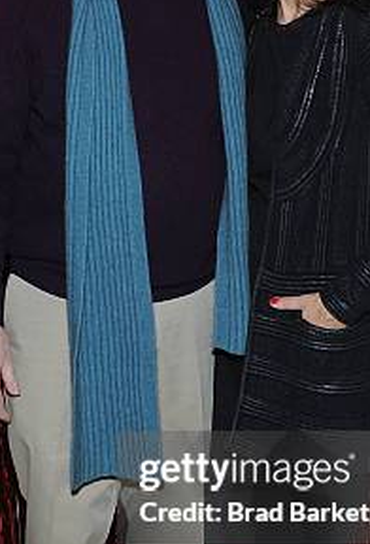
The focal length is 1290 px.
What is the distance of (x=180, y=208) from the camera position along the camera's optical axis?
1.80m

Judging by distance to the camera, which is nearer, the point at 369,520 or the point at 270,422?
the point at 270,422

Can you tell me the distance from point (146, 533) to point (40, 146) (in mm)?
633

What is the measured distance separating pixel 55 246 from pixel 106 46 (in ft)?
0.96

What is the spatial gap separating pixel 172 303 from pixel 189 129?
258 mm

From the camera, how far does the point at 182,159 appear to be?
179 cm

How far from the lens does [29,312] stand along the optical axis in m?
1.84

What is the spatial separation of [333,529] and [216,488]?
0.22 metres

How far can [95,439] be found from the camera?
1819 millimetres

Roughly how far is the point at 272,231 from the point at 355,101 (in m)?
0.21

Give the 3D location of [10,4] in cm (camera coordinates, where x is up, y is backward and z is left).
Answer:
(36, -174, 23)

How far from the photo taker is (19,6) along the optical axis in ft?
5.72

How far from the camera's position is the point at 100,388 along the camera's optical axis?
5.94 ft

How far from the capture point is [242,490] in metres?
1.95

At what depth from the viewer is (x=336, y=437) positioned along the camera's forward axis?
5.84 ft

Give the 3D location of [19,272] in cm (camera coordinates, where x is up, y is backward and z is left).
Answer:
(0, -186, 24)

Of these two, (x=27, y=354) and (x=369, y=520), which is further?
(x=369, y=520)

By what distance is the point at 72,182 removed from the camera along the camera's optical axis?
5.68ft

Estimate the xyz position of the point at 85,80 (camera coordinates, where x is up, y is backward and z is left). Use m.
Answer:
(0.25, -1.71, 0.13)

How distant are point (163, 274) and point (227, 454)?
310 mm
